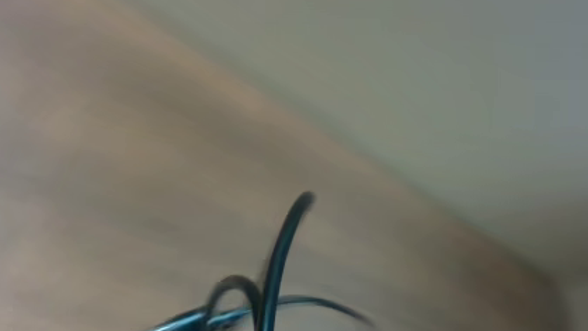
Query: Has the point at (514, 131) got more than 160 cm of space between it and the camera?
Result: No.
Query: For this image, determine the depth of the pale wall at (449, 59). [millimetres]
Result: Estimated at 554 mm.
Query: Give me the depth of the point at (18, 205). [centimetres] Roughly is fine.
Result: The depth is 35 cm.
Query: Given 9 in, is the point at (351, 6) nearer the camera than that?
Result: No.
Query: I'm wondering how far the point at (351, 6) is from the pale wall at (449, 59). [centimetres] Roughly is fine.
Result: Just about 14 cm.
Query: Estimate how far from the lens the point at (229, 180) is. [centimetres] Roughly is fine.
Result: It's 52 cm away.
